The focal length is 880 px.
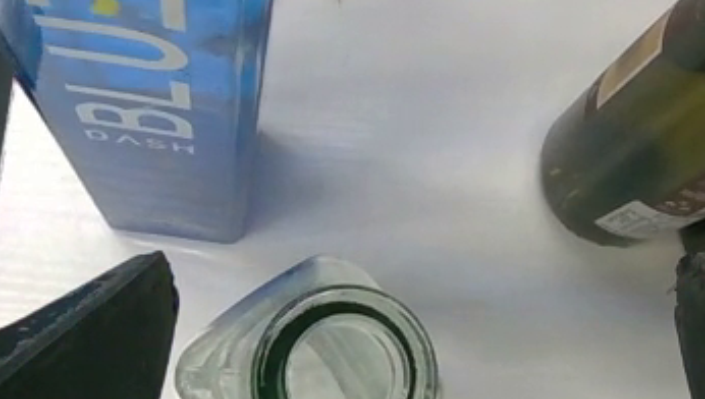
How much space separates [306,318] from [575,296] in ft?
0.970

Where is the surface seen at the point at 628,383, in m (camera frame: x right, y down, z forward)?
(0.130, 0.086, 0.405)

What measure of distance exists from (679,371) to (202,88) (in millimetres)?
295

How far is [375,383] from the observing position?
14.1 centimetres

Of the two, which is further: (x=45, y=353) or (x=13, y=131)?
(x=13, y=131)

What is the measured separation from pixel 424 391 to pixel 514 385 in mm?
271

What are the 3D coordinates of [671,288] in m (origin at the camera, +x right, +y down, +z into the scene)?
(0.155, 0.043, 0.417)

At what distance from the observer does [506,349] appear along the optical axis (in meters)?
0.403

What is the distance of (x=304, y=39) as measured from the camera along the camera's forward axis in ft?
1.400

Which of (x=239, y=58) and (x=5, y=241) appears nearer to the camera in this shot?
(x=239, y=58)

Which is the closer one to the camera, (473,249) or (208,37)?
(208,37)

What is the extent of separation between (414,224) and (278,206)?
63 mm

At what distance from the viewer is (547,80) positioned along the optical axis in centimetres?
43.5

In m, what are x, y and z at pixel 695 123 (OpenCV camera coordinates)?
(0.112, -0.025, 0.277)

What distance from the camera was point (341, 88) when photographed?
42.3cm

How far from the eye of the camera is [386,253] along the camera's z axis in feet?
1.335

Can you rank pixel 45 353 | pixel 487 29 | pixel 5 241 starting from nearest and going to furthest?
pixel 45 353
pixel 5 241
pixel 487 29

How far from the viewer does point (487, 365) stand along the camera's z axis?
401mm

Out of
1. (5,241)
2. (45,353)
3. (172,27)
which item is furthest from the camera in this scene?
(5,241)

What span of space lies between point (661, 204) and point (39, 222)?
26.2cm

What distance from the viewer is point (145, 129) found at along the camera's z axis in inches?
9.67

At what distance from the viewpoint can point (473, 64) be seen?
0.433 meters
